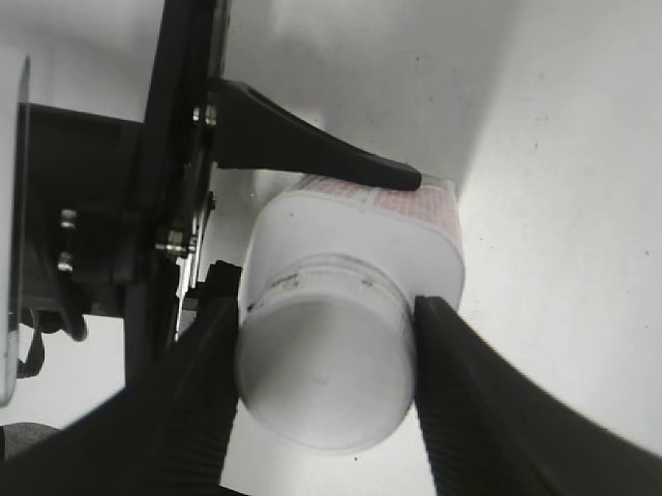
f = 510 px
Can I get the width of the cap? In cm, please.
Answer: 3.7
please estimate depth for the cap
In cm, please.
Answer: 10.6
